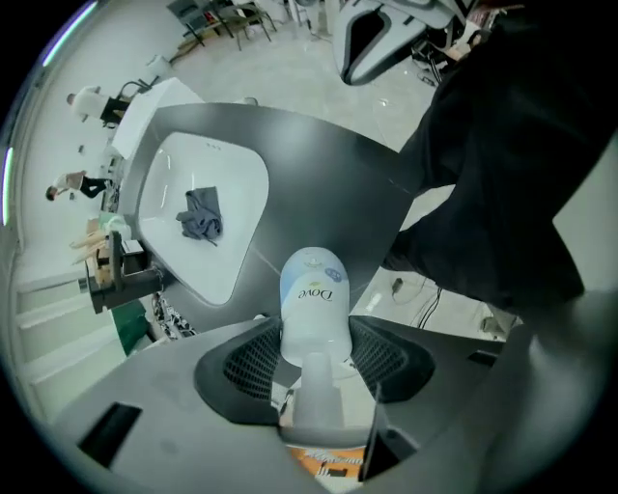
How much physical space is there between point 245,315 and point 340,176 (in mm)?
268

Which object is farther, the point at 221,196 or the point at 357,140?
the point at 221,196

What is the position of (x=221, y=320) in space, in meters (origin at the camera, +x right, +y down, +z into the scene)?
(-0.177, 0.145, 0.240)

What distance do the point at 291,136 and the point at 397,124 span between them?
121.2 cm

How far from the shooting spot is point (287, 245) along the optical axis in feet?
0.664

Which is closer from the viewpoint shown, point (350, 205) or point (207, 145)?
point (350, 205)

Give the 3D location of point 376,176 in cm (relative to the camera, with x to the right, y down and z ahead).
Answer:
(8.5, -9.4, 17.5)

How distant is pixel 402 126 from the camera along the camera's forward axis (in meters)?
0.825

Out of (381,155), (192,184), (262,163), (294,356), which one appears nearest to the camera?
(294,356)

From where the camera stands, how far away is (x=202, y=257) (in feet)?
1.109

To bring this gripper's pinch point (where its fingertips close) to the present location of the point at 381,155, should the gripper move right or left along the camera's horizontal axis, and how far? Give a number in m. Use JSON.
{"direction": "right", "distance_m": 0.087}

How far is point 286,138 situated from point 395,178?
6.55 inches

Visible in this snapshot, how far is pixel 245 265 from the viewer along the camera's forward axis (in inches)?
8.53

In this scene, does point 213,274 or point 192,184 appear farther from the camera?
point 192,184

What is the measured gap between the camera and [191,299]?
24.9 cm

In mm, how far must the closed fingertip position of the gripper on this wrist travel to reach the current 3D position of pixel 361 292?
106

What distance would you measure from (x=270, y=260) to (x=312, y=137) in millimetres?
190

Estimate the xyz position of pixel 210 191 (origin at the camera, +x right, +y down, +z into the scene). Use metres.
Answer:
(-0.291, -0.159, 0.356)

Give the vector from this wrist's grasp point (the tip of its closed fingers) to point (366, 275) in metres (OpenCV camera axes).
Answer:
(0.066, -0.014, 0.081)

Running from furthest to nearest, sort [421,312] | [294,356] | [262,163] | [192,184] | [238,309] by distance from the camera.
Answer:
[421,312] > [192,184] > [238,309] > [262,163] > [294,356]

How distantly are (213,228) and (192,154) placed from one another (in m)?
0.208

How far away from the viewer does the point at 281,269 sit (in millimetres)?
207

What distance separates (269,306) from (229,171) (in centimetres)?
31.9

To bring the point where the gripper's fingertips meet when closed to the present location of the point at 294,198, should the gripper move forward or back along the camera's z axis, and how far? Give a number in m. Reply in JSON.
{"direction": "forward", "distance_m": 0.084}

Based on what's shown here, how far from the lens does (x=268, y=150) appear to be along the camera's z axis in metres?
0.192

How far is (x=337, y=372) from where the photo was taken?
1.053 m

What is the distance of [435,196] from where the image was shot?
0.855 metres
